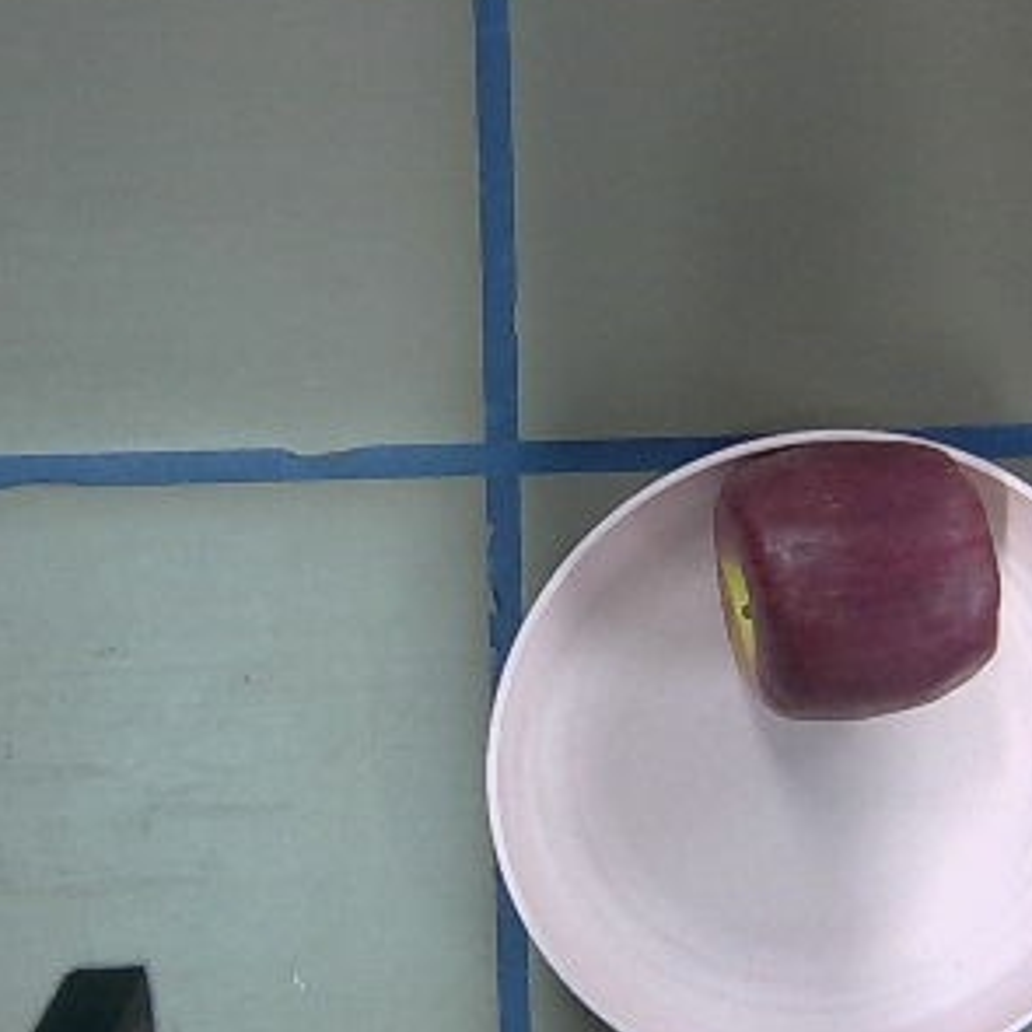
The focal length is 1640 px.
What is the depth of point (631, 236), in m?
0.471
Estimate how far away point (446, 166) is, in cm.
46.7
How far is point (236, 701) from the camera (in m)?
0.495
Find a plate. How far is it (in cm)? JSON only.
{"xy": [802, 907], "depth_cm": 50.6}
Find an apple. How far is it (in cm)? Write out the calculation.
Location: (858, 575)
Edge pixels: (722, 603), (993, 548)
Apparent size = √((993 − 722)² + (603 − 548)²) = 277 px
Real size ≈ 7.2 cm
Depth = focal length × real size / apparent size = 1640 × 7.2 / 277 = 42.6 cm
